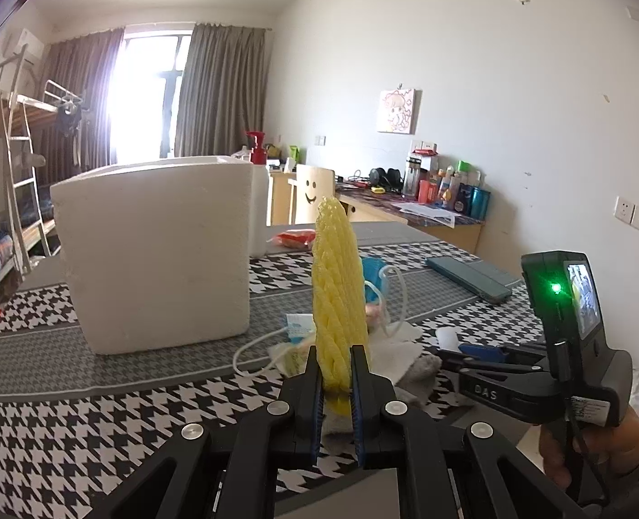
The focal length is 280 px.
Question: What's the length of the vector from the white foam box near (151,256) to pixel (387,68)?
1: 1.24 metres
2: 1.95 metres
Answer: 2

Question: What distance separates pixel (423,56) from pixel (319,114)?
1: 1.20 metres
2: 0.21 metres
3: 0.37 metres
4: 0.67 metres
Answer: 1

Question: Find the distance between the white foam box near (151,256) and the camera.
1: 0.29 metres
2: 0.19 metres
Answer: 2

